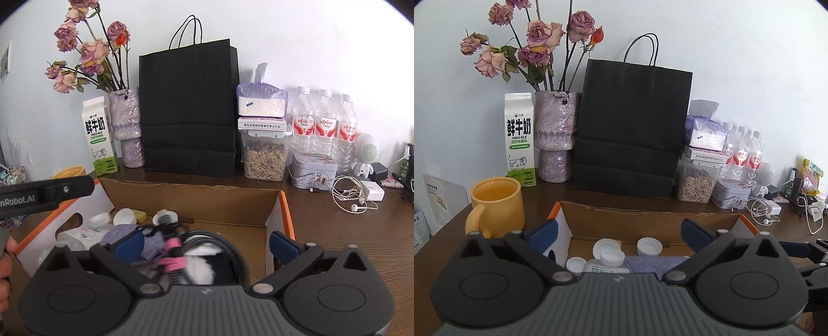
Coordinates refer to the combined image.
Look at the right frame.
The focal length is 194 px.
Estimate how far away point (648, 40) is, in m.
0.446
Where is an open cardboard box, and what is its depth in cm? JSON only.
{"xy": [647, 219], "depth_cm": 29.6}
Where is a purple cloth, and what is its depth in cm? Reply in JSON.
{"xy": [655, 263], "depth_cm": 20.8}
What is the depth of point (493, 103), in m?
0.528
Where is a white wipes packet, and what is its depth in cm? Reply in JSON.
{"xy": [605, 267], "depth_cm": 20.1}
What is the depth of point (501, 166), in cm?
60.7
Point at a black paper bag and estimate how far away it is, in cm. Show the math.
Location: (632, 129)
Endpoints: (580, 105), (685, 121)
Span in pixels = sqrt((685 - 580)**2 + (121 - 105)**2) = 106 px
Real span ~ 24.5 cm
Depth = focal length * real span / span in pixels = 194 * 24.5 / 106 = 44.8 cm
